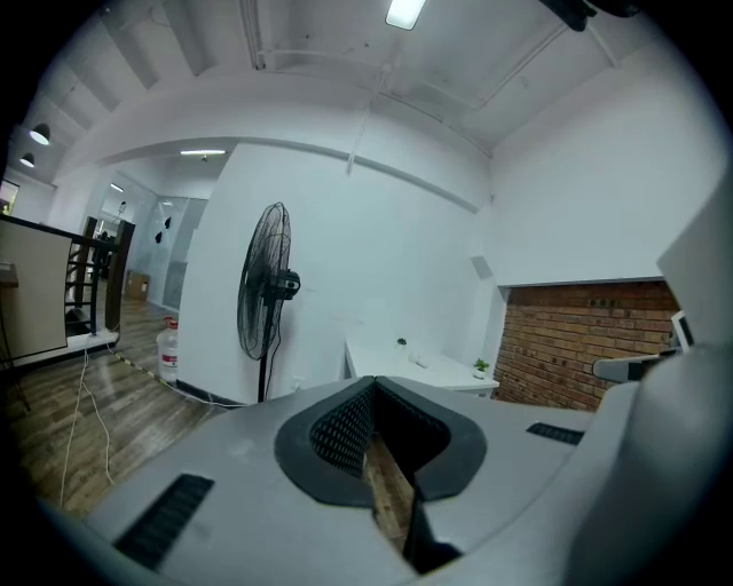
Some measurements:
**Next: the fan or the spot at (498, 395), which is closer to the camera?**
the fan

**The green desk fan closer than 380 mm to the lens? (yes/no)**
I can't find the green desk fan in this picture.

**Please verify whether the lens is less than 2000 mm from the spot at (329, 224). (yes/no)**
yes

